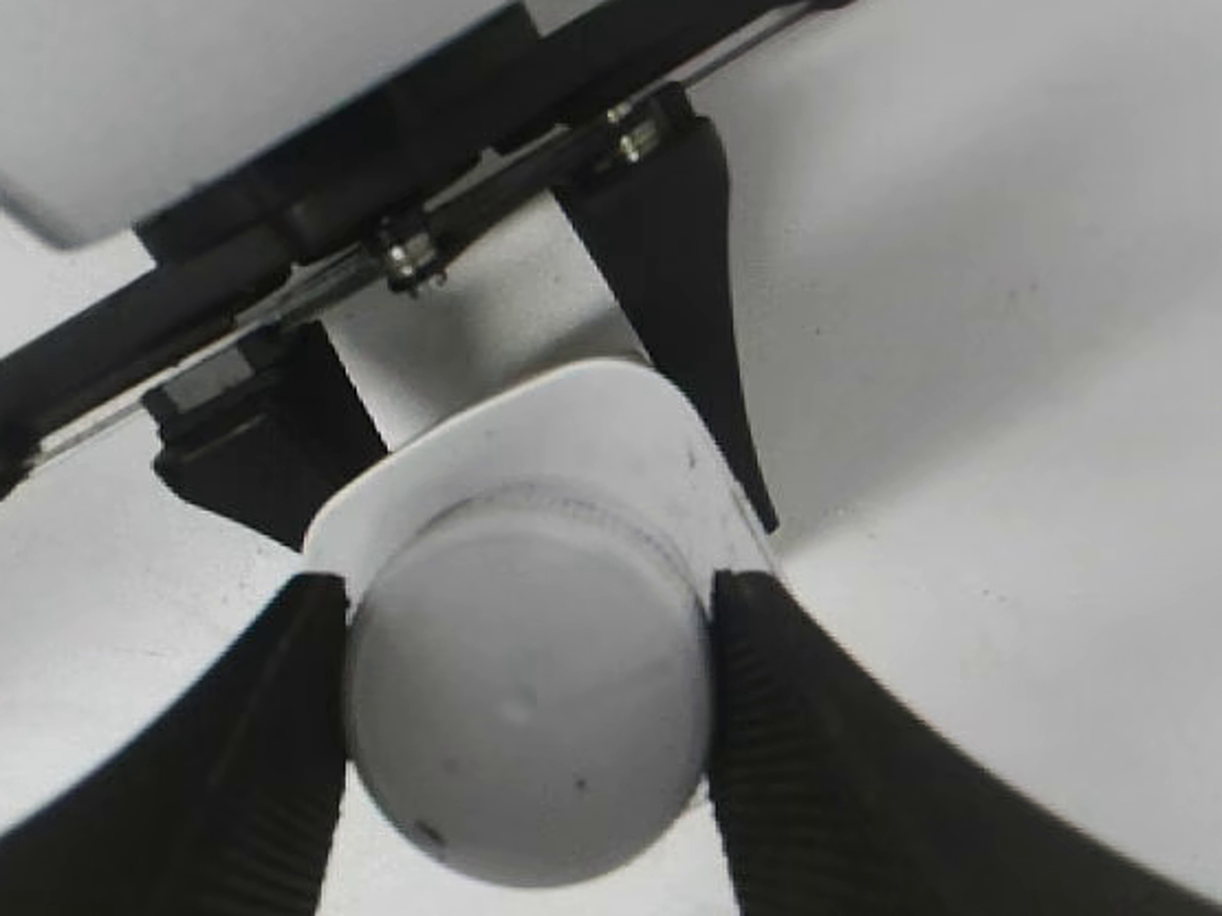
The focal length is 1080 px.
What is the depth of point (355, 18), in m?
0.080
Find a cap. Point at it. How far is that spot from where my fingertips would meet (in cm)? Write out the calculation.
Where the fingertips would meet: pixel (532, 653), depth ≈ 12.1 cm
Cap: pixel (525, 718), depth ≈ 10.3 cm
Ahead = object depth - fingertip depth = 10.3 - 12.1 = -1.8 cm
Right of the fingertips ≈ 0.0 cm
Down from the fingertips ≈ 0.2 cm
Straight-line distance = sqrt(ahead^2 + right^2 + down^2) = sqrt((-1.8)^2 + 0.0^2 + 0.2^2) = 1.8 cm
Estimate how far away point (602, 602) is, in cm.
10.3
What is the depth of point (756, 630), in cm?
10.2
